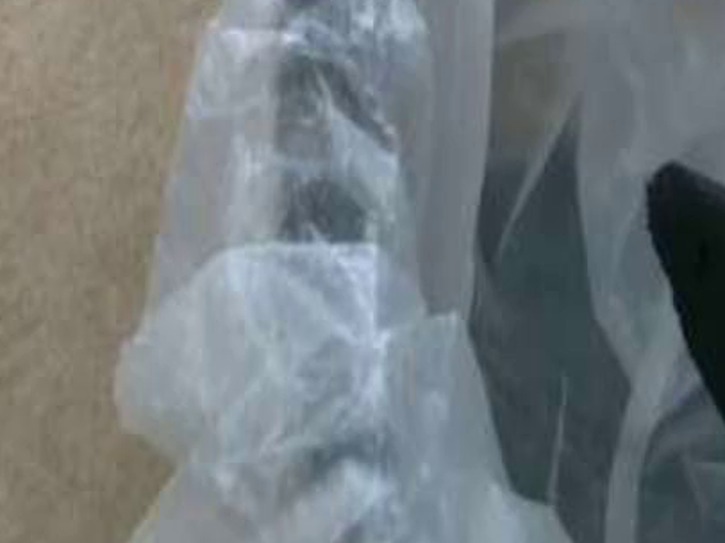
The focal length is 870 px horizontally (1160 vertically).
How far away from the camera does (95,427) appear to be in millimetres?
328

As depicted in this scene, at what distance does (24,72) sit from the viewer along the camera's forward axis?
0.354m

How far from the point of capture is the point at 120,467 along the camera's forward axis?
1.070ft

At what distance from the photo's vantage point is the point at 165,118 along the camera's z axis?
1.163 ft
